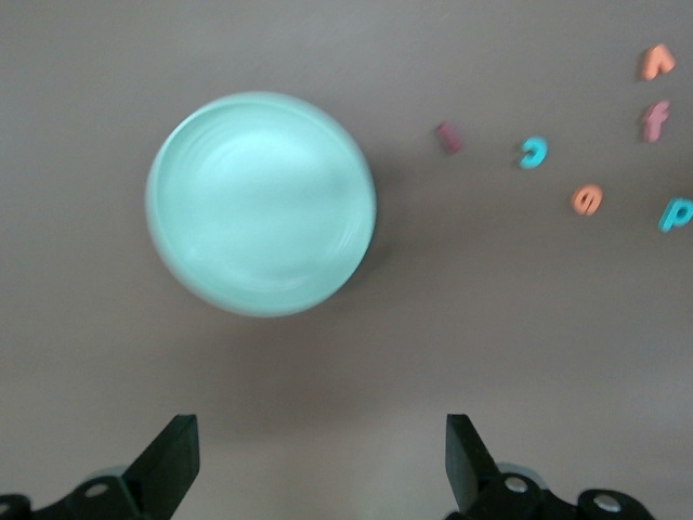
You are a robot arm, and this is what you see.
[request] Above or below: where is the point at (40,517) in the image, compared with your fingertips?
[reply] In the image, the point at (40,517) is below the fingertips.
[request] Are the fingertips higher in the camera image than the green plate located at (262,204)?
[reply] No.
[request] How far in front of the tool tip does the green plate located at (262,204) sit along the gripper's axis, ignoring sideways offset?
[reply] 23.1 centimeters more.
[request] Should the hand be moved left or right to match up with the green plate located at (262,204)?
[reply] Easy: left.
